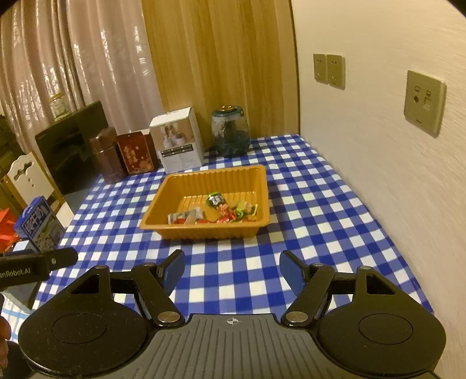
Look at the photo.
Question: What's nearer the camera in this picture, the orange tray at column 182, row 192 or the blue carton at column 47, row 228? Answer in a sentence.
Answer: Of the orange tray at column 182, row 192 and the blue carton at column 47, row 228, the shallower in depth is the orange tray.

